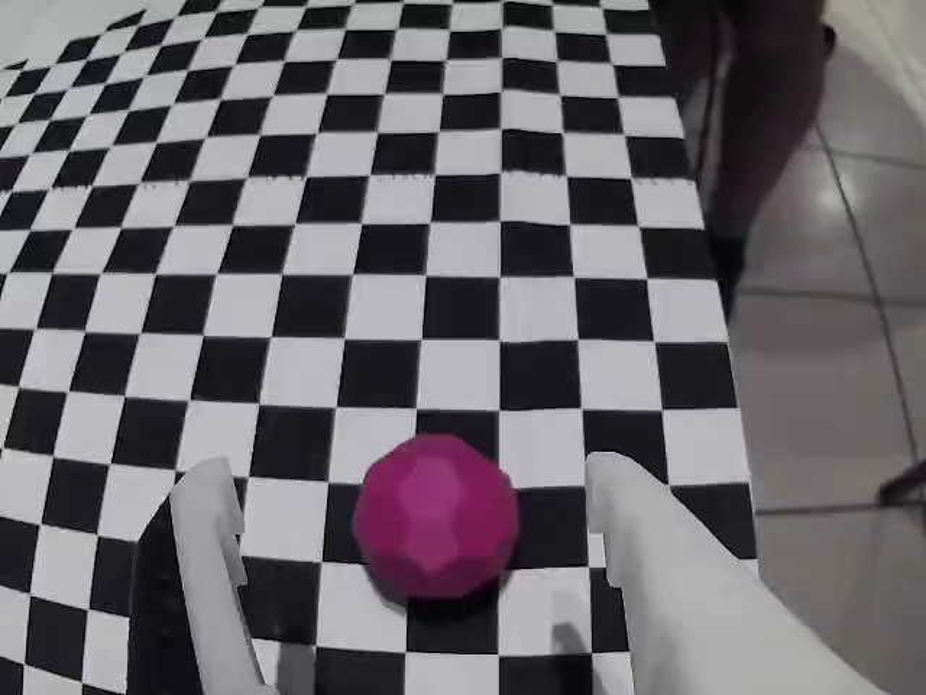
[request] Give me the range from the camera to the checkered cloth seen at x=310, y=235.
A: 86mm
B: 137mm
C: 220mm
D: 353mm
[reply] C
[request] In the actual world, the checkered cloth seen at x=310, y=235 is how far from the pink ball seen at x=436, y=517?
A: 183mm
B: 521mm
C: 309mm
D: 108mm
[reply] D
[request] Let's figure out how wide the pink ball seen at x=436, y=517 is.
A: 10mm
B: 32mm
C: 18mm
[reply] B
